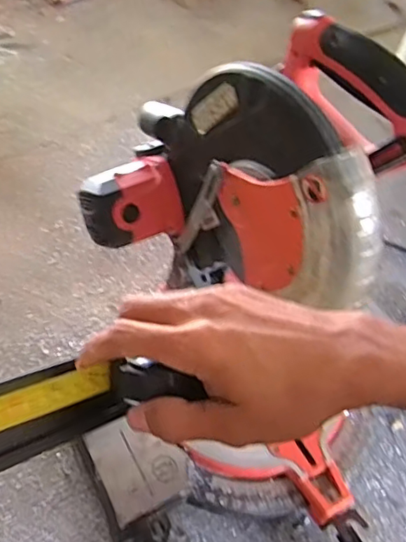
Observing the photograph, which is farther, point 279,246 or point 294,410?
point 279,246

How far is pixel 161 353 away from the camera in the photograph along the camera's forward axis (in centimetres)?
30.8

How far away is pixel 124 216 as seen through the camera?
0.646 meters

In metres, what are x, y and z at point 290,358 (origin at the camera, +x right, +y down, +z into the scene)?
(0.045, 0.044, 0.312)

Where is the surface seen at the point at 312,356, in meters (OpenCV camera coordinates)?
(0.057, 0.043, 0.315)

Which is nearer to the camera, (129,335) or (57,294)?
(129,335)

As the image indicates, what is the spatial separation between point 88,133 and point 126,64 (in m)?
0.233

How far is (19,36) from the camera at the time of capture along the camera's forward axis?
1137 mm

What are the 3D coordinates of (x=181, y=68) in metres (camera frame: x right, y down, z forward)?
(-0.045, -0.427, 1.126)

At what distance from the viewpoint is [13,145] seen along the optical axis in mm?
957

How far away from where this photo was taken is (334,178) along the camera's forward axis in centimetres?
43.6

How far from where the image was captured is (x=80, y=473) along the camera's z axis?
0.683m

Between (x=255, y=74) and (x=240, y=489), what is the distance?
445 millimetres

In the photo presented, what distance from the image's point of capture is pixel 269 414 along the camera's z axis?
30.7 cm

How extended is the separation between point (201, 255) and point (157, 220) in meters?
0.071

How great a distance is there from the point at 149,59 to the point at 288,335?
0.980 metres

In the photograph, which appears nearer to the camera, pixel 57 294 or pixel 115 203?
pixel 115 203

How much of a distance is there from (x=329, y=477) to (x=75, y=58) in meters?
0.907

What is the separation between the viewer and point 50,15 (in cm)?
121.5

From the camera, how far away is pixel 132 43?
1.172 m

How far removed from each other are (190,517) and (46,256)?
0.405 m

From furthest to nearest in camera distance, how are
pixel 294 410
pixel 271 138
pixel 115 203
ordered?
pixel 115 203 > pixel 271 138 > pixel 294 410

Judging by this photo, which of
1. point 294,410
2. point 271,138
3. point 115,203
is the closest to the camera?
point 294,410
